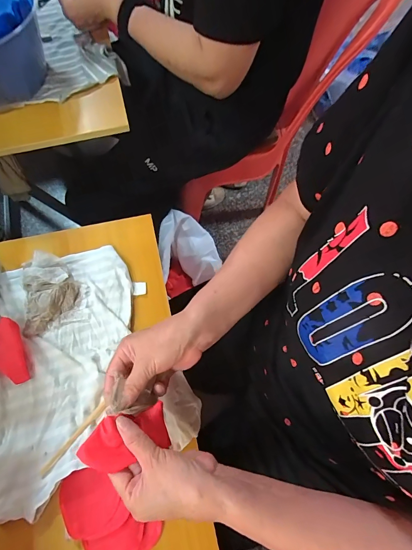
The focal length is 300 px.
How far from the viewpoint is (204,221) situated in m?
1.098

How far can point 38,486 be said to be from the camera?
30.5 cm

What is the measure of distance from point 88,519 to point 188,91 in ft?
2.268

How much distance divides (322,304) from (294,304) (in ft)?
0.122

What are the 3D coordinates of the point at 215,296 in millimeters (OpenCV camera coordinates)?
(7, 27, 336)

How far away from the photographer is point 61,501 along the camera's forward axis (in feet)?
1.005

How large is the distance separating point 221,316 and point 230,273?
51 millimetres

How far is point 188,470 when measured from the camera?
0.825 feet

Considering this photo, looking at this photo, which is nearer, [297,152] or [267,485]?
[267,485]

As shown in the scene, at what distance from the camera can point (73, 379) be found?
1.203 ft

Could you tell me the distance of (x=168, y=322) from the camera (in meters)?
0.321

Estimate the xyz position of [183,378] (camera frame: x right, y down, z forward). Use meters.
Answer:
(-0.034, 0.140, 0.377)

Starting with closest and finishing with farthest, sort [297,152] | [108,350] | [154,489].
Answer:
[154,489] < [108,350] < [297,152]

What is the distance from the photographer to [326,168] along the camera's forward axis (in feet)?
0.990

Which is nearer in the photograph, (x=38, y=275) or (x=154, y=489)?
(x=154, y=489)

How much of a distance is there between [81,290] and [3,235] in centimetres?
77.9

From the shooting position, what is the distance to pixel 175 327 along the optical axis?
0.313 meters

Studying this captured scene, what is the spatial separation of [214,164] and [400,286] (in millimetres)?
589

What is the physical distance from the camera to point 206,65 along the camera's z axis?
54.6cm

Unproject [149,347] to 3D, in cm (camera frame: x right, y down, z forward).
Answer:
(-6.2, 7.9, 30.1)

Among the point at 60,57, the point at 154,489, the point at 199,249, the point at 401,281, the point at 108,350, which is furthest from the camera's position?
the point at 199,249

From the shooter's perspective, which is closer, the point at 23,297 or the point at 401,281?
the point at 401,281

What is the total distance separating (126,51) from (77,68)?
95mm
